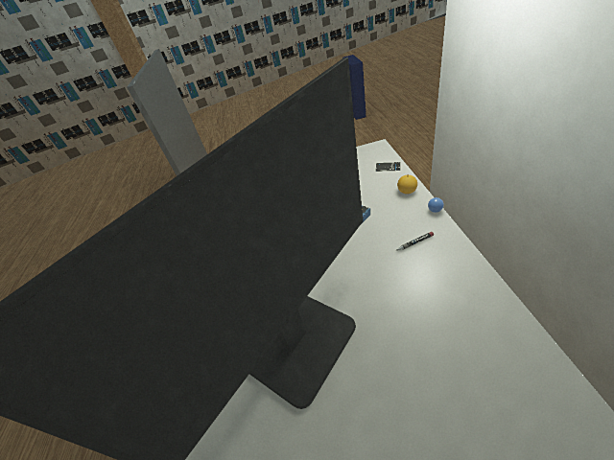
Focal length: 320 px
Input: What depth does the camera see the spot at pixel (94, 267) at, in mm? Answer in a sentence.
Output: It's 288 mm away.
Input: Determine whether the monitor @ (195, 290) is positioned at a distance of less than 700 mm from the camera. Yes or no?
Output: Yes
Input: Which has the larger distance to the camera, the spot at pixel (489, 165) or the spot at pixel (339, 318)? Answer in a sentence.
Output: The spot at pixel (489, 165), it's more distant.
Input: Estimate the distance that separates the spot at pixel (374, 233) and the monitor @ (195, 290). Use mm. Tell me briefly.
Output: ~614 mm
